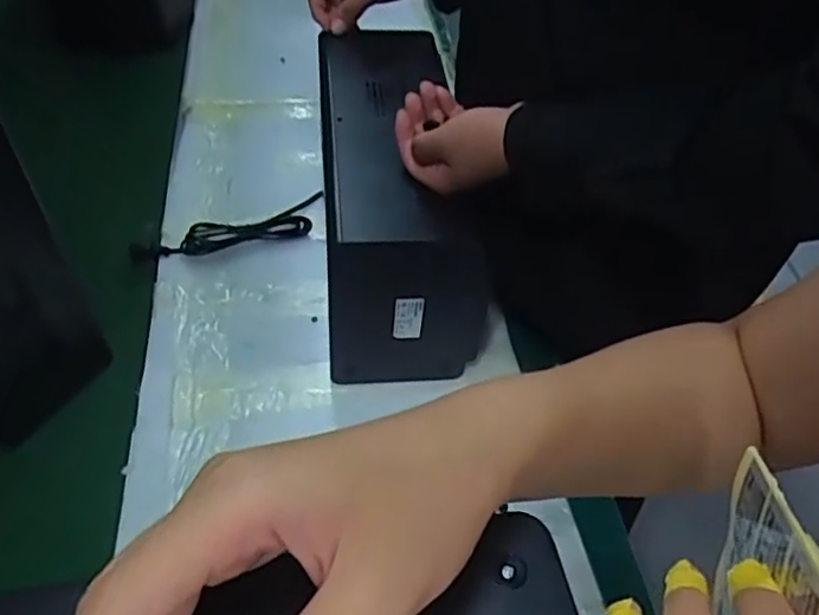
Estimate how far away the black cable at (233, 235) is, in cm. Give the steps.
Edges: (159, 254), (306, 216)
True size ~ 17.5 cm
Size in pixels = sqrt((306 - 159)**2 + (254 - 216)**2) = 152 px
Focal length ~ 710 px
Distance from the camera = focal length * true size / size in pixels = 710 * 17.5 / 152 = 81.7 cm
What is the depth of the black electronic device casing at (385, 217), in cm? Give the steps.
Edges: (398, 31), (412, 381)
True size ~ 36.7 cm
Size in pixels = sqrt((412 - 398)**2 + (381 - 31)**2) = 350 px
Distance from the camera = focal length * true size / size in pixels = 710 * 36.7 / 350 = 74.4 cm
